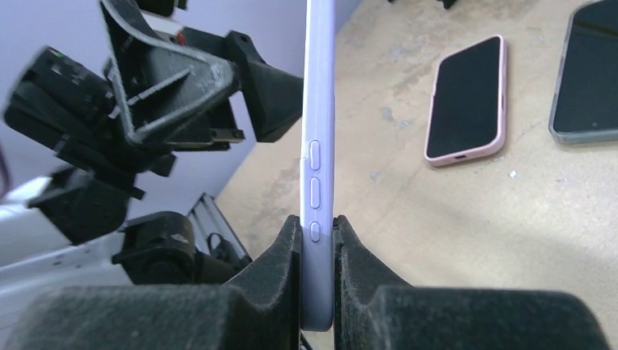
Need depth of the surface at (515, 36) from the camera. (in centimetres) 36.7 centimetres.
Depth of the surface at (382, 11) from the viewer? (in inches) 24.3 inches.
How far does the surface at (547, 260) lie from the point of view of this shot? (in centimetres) 23.5 centimetres.
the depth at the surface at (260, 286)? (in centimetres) 7.8 centimetres.
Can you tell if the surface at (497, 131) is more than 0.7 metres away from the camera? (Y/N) N.
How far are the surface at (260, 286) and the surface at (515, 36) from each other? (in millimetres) 405 millimetres.
